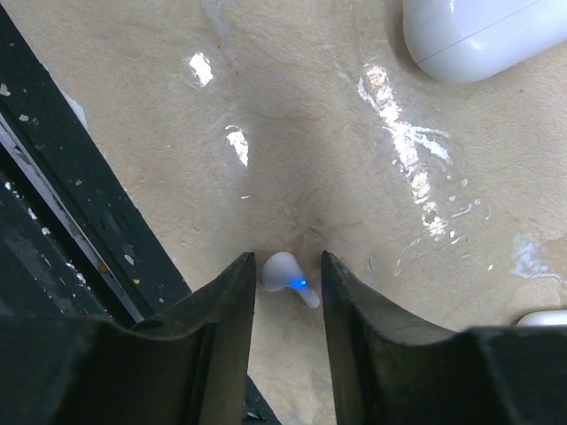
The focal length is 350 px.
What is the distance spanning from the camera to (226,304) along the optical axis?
0.088 m

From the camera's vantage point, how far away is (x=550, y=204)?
0.138 metres

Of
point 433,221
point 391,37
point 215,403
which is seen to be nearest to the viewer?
point 215,403

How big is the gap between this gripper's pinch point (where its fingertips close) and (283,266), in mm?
3

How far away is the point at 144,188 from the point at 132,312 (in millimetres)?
65

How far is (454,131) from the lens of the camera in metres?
0.131

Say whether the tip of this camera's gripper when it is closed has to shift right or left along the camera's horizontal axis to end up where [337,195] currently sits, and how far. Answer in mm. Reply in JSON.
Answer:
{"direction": "right", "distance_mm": 21}

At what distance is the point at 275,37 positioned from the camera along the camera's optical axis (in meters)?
0.123

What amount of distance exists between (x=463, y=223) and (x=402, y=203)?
0.027m

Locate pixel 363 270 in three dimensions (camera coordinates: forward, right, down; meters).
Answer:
(0.152, 0.032, 0.023)

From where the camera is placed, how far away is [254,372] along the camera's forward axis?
17.4 cm

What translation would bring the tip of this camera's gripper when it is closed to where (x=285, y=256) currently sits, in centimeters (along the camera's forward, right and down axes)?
(0.1, -0.1, -0.1)

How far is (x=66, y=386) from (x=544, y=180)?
161mm

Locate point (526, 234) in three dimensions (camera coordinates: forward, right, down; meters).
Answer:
(0.142, 0.097, 0.007)

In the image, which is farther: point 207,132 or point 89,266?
point 89,266

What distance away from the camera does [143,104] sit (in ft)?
0.438

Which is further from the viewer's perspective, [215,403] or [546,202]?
[546,202]

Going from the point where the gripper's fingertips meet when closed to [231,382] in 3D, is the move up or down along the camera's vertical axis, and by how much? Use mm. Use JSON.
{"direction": "down", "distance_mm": 20}

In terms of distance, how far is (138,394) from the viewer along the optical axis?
0.040m

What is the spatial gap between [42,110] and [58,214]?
4.4 centimetres

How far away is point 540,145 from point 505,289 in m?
0.063

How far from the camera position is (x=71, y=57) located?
5.08 inches

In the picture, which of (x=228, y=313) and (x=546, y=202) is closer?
(x=228, y=313)

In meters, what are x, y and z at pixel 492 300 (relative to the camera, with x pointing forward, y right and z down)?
(0.153, 0.089, 0.037)

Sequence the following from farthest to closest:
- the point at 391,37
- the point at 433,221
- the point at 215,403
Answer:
the point at 433,221, the point at 391,37, the point at 215,403

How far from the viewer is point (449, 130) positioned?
13.1 cm
